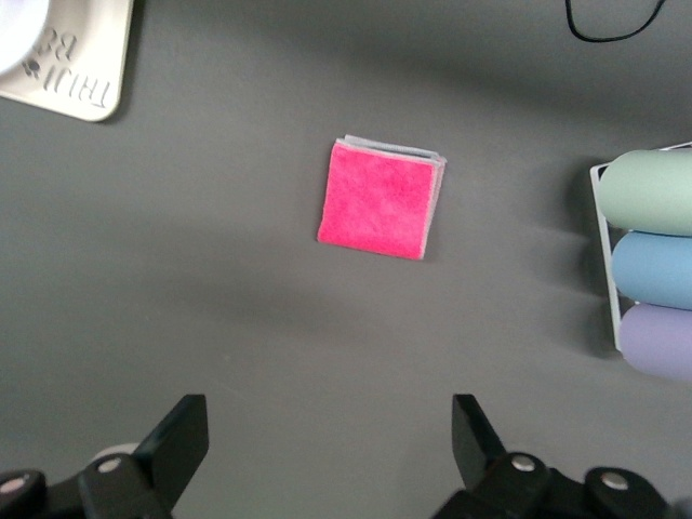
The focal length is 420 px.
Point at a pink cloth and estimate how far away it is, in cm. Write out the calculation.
Position in the image: (383, 189)
Endpoints: (327, 188), (434, 208)
Size in pixels = √((434 − 327)² + (208 − 188)²) = 109 px
Real size ≈ 12.1 cm
Depth = focal length × real size ÷ size in pixels = 420 × 12.1 ÷ 109 = 46.6 cm
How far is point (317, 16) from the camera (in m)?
0.445
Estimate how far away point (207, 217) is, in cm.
49.6
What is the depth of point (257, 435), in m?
0.550
